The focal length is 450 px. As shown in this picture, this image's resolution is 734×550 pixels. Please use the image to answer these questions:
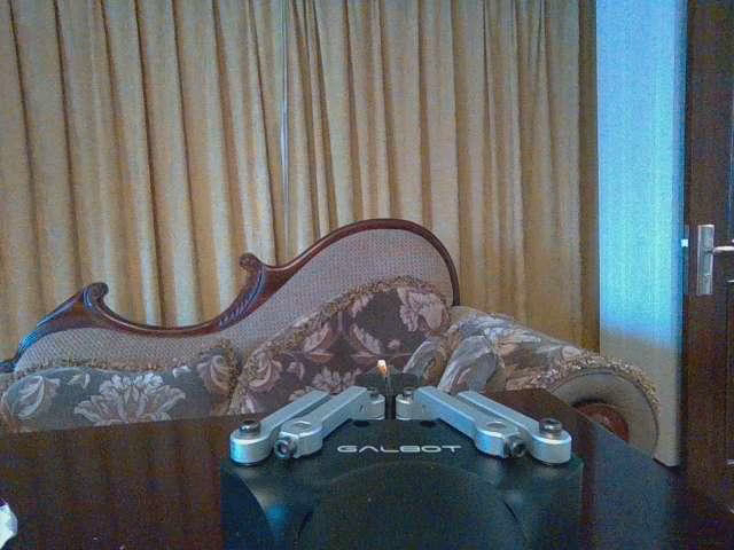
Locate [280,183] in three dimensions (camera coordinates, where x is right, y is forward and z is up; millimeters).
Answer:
(-400, 2189, 460)

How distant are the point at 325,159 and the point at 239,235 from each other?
0.57 meters

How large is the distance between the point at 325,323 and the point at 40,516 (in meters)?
1.13

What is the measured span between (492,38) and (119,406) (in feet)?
7.78

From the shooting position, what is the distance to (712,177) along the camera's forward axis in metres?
1.47

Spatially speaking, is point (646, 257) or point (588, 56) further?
point (588, 56)

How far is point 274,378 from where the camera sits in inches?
56.28

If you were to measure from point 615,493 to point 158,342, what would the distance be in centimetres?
158.0

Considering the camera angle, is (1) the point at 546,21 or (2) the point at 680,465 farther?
(1) the point at 546,21

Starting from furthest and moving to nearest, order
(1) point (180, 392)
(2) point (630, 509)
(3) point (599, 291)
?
(3) point (599, 291) > (1) point (180, 392) > (2) point (630, 509)

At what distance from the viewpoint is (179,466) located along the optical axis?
429mm

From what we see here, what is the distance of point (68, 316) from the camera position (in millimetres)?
1620

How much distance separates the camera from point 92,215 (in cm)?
209.5

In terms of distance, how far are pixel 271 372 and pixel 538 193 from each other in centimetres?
175.4

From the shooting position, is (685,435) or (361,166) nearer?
(685,435)

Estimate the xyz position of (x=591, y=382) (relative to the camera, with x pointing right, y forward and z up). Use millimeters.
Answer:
(483, 941, -220)

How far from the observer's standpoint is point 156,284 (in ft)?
7.05

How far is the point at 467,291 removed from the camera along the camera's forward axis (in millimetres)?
2412

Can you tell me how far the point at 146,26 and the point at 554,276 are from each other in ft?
7.84

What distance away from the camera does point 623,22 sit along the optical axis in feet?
5.85

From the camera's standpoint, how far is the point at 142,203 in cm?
210.7

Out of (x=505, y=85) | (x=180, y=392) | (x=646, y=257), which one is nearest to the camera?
(x=180, y=392)

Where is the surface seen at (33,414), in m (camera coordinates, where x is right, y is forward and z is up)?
(-0.980, 1.325, -0.408)
